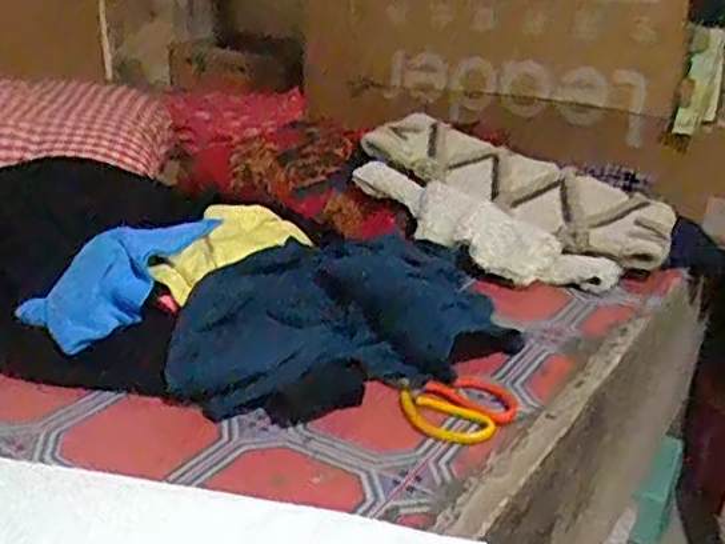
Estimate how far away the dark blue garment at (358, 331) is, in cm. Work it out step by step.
Edge pixels: (167, 387), (489, 297)
Physical span ≈ 38.6 cm
Apparent span = √((489 − 167)² + (387 − 297)²) = 334 px
Focal length ≈ 770 px
Depth = focal length × physical span ÷ apparent span = 770 × 38.6 ÷ 334 = 89.0 cm
